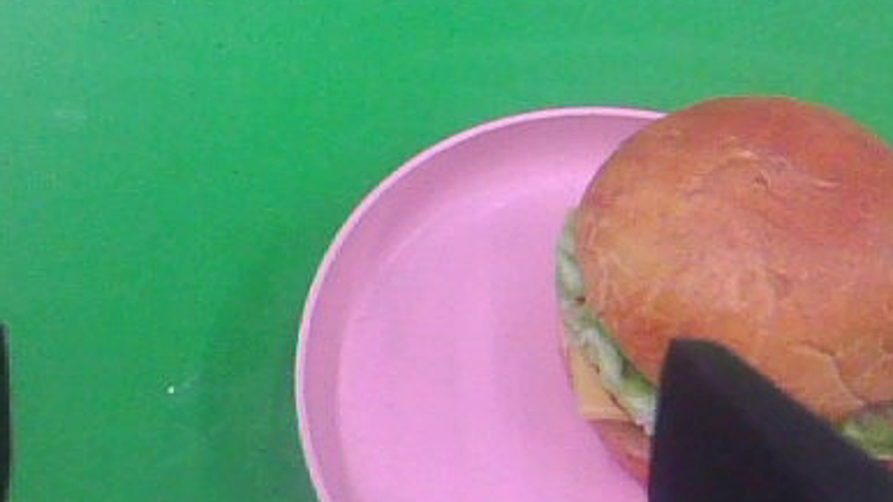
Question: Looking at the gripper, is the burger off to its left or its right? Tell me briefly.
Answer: Right for the burger.

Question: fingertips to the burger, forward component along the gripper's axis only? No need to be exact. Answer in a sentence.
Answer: The burger is 17cm ahead.

